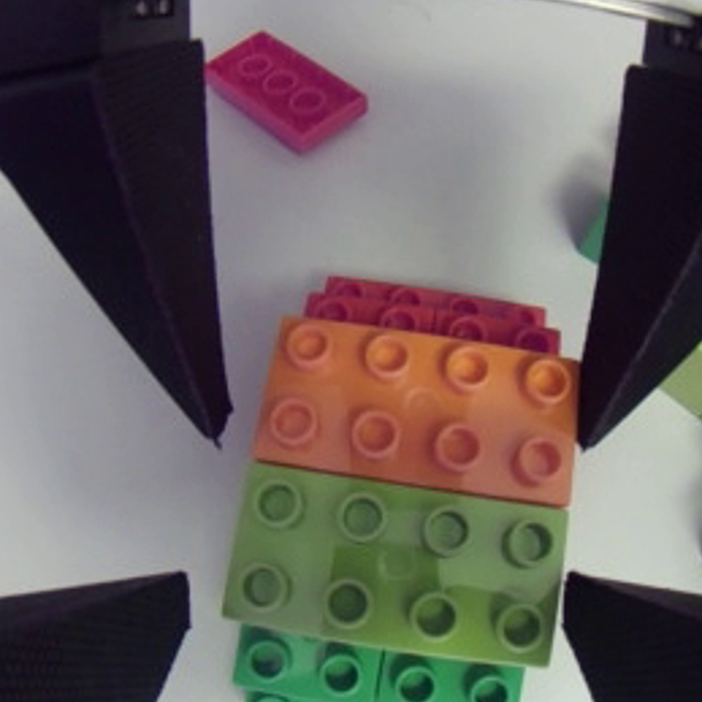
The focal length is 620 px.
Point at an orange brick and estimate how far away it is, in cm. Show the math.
Position in the image: (405, 407)
Opposite edges: (265, 385), (573, 434)
Size in the image = √((573 - 265)² + (434 - 385)²) = 312 px
True size ≈ 6.0 cm
Depth = focal length · true size / size in the image = 620 · 6.0 / 312 = 11.9 cm
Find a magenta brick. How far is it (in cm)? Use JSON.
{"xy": [275, 82], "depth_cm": 20.4}
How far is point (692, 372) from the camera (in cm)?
16.4
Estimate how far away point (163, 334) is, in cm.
9.3
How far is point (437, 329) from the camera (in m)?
0.154
